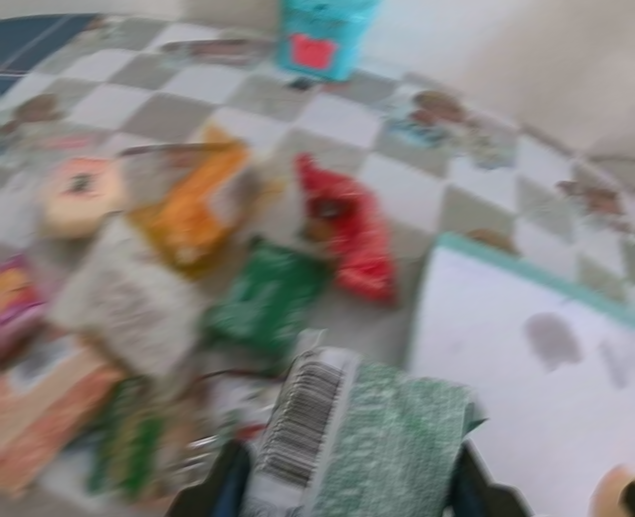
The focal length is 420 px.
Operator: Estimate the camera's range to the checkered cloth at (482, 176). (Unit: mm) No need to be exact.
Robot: The depth is 344 millimetres.
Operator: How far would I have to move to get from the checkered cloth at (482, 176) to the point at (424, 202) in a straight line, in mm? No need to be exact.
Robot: It comes to 77 millimetres.
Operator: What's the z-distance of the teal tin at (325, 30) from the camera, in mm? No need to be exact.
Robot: 328 millimetres, roughly.
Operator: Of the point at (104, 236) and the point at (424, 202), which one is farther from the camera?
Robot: Looks like the point at (424, 202).
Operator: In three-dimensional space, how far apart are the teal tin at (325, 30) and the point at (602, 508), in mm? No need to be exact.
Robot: Close to 397 millimetres.
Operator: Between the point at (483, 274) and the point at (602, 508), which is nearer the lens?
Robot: The point at (602, 508) is nearer the lens.
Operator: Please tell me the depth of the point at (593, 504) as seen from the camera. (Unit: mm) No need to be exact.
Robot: Somewhere near 155 millimetres.
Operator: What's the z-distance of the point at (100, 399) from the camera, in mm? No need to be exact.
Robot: 180 millimetres or so.
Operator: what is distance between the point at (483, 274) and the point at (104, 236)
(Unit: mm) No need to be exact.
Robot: Around 237 millimetres, point to point.
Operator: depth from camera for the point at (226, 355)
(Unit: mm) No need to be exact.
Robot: Looks like 223 millimetres.
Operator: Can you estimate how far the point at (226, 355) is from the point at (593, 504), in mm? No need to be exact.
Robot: approx 220 millimetres
